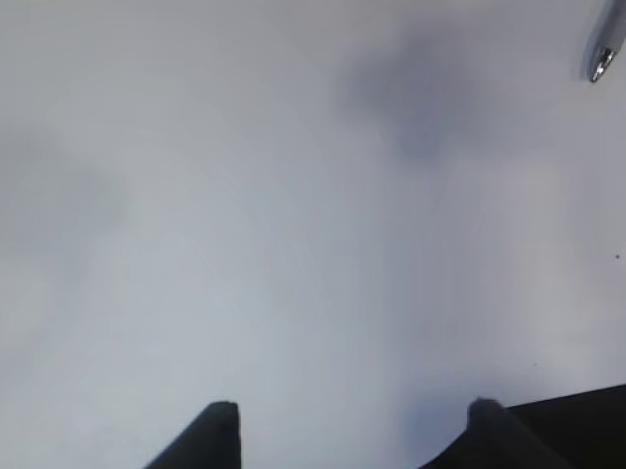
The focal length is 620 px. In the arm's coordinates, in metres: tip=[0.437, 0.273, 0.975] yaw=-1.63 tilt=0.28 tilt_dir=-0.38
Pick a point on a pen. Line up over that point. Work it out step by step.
Pen: pixel (616, 28)
Spot straight below the gripper: (312, 303)
Error right in the image ≈ 0.151 m
Error up in the image ≈ 0.138 m
Image right, in the arm's axes = (cos(yaw), sin(yaw)) = (cos(-1.63), sin(-1.63)) = (-0.059, -0.998)
Image up, in the arm's axes = (-sin(yaw), cos(yaw)) = (0.998, -0.059)
Move = error right · image right + error up · image up = 0.151 · (-0.059, -0.998) + 0.138 · (0.998, -0.059) = (0.129, -0.159) m
Target = tip + move = (0.437, 0.273) + (0.129, -0.159) = (0.566, 0.114) m
Distance to move = √(0.129² + (-0.159)²) = 0.205 m
Lined up before moving (within 0.02 m)? 0.205 ≥ 0.02, so no
